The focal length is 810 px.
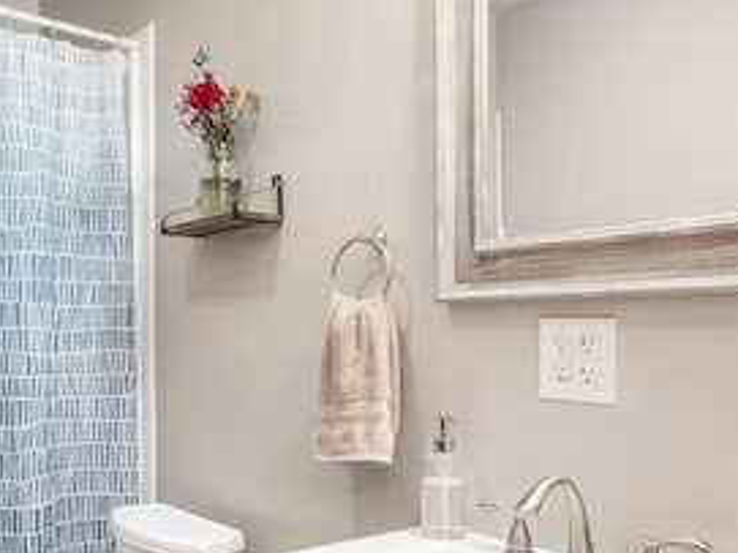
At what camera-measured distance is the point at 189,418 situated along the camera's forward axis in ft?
6.69

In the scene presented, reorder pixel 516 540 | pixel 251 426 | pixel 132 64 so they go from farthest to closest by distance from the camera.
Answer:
pixel 132 64
pixel 251 426
pixel 516 540

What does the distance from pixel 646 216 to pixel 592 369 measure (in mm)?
233

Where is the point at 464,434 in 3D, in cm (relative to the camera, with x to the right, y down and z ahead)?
(16, 28, 141)

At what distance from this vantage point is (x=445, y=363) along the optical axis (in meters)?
1.46

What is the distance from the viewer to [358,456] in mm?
1440

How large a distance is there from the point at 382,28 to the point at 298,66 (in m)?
0.26

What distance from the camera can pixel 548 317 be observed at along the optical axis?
1.32 m

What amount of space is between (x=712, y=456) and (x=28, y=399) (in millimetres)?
1492

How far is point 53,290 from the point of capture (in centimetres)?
197

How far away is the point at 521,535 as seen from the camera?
125 cm

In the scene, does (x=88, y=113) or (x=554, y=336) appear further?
(x=88, y=113)

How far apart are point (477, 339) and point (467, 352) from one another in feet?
0.11

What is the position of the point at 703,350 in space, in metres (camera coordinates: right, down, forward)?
(0.44, 0.10, 1.14)

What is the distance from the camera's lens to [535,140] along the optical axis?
138cm

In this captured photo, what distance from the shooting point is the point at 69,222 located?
6.66ft

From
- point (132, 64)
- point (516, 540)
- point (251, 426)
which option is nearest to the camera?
point (516, 540)

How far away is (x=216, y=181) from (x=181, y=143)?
31 centimetres

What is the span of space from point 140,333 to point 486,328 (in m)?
1.13

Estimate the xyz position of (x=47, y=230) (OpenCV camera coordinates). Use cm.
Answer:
(-81, -11, 197)

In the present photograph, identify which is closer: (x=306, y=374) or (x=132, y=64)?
(x=306, y=374)

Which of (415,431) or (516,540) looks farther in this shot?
(415,431)

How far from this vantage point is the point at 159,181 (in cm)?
219
